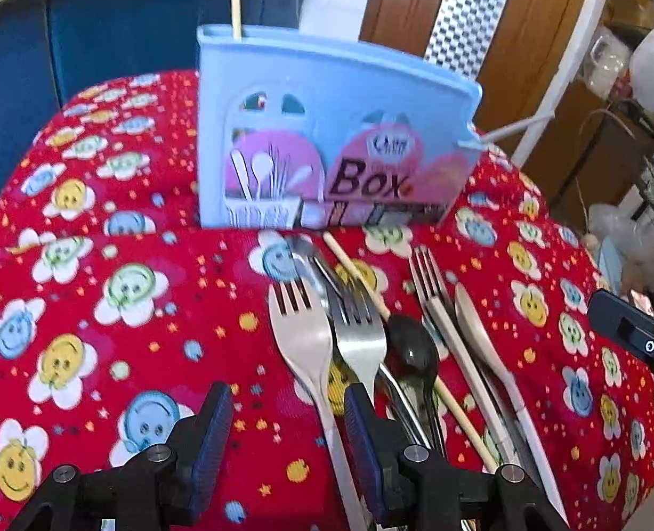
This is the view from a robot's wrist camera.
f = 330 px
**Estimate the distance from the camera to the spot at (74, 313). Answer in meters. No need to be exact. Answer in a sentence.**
It's roughly 0.13 m from the lens.

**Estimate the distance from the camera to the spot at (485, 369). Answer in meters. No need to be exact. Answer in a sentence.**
It's roughly 0.16 m from the lens.

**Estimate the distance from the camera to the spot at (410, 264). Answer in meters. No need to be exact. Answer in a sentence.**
It's roughly 0.20 m from the lens.

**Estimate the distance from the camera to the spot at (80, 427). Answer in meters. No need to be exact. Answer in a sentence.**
It's roughly 0.10 m from the lens.

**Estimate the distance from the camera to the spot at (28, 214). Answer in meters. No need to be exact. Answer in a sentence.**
It's roughly 0.16 m from the lens.

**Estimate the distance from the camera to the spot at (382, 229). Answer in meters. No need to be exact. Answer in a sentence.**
It's roughly 0.22 m from the lens.

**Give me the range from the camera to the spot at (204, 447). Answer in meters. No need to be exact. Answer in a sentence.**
I'd estimate 0.07 m.

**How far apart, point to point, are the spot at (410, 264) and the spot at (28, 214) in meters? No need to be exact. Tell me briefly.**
~0.27 m

